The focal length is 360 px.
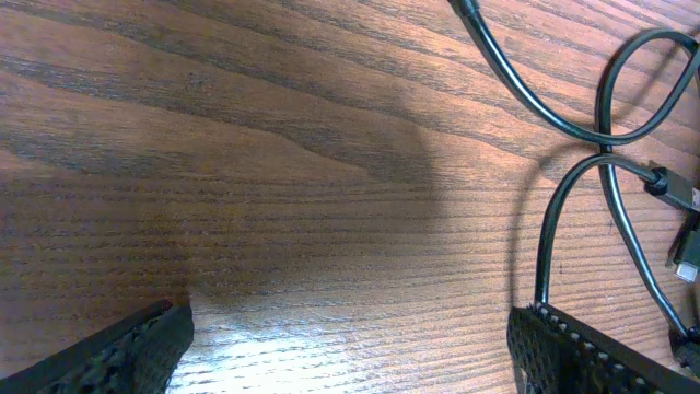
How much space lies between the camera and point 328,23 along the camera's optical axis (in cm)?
11.3

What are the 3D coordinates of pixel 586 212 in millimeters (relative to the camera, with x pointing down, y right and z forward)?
(7, 108, 163)

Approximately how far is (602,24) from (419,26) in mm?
102

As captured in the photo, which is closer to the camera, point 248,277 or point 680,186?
point 248,277

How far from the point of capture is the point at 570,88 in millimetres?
157

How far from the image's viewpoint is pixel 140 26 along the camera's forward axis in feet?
0.307

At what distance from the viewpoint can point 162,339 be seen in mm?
79

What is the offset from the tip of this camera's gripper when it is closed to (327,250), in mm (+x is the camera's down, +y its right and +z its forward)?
(-17, -7, 20)

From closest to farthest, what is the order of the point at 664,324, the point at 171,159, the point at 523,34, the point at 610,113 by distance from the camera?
the point at 171,159
the point at 523,34
the point at 610,113
the point at 664,324

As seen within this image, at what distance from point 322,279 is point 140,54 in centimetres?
8.2

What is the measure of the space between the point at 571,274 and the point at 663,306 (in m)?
0.071

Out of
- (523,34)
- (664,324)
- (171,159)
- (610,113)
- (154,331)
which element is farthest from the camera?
(664,324)

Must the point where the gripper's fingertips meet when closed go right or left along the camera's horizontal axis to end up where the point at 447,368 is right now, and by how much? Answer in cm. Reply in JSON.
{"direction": "right", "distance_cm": 3.7}

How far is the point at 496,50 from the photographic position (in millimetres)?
139

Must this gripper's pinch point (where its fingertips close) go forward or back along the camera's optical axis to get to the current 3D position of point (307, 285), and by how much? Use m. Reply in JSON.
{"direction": "forward", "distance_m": 0.018}

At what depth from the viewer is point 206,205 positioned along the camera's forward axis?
0.330ft

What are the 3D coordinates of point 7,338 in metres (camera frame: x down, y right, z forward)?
(0.034, -0.083, 0.084)

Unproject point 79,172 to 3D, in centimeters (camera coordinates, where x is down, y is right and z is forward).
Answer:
(-0.6, -6.9, 8.9)

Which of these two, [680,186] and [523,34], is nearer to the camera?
[523,34]

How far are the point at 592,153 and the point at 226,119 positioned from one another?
160mm

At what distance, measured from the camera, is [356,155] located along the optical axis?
0.118 meters

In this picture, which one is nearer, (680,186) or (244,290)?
(244,290)

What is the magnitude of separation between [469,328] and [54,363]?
12.6cm

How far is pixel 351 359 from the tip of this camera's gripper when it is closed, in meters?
0.032

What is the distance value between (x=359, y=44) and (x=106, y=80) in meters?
0.074

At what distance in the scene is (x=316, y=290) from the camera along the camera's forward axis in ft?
0.374

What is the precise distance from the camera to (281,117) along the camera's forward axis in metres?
0.108
